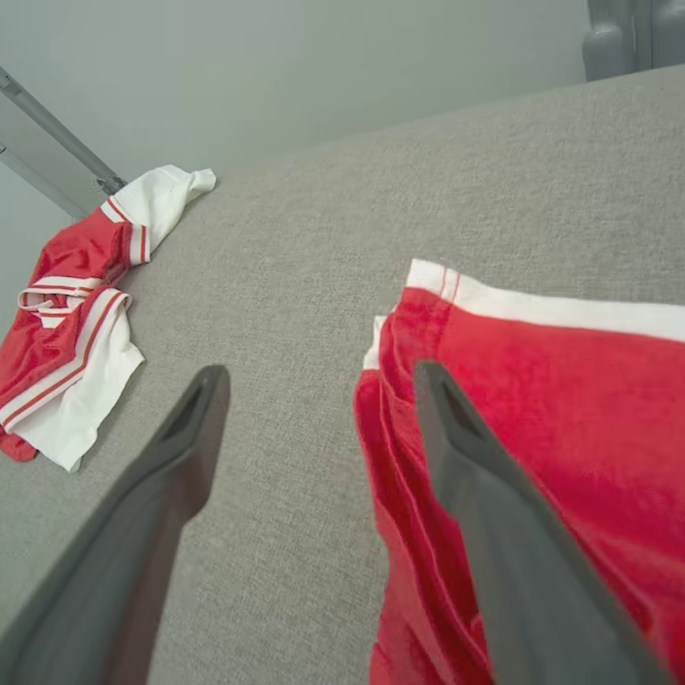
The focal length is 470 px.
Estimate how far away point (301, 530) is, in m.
0.21
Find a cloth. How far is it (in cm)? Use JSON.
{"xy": [64, 362], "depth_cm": 36.5}
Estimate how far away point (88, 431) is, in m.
0.33
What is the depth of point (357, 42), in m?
0.59
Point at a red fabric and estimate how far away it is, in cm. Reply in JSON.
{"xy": [86, 253], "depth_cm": 44.5}
